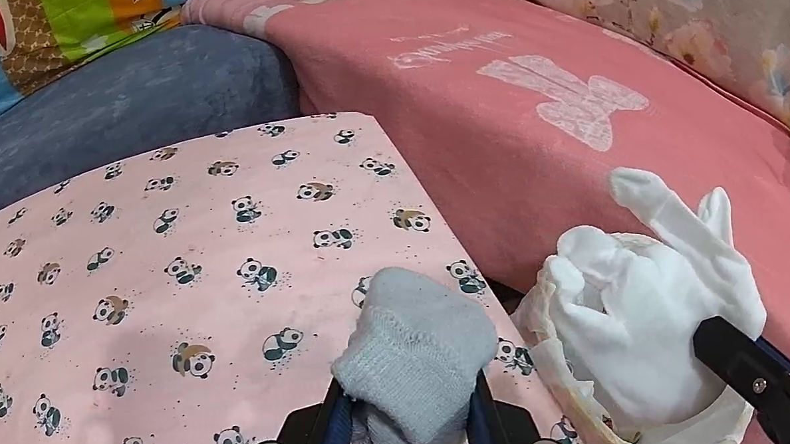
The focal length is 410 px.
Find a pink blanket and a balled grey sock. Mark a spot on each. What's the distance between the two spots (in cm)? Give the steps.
Pink blanket: at (509, 104), depth ≈ 46.5 cm
Balled grey sock: at (417, 350), depth ≈ 10.0 cm
Difference across the image ≈ 25.6 cm
Depth difference = 46.5 − 10.0 = 36.5 cm
Straight-line distance = √(difference across the image² + depth difference²) = √(25.6² + 36.5²) = 44.6 cm
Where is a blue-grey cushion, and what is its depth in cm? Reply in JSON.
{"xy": [185, 83], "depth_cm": 58.0}
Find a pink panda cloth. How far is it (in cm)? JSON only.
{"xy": [147, 314], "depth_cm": 28.5}
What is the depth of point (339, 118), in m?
0.489
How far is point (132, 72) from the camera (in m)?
0.599
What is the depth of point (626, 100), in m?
0.541
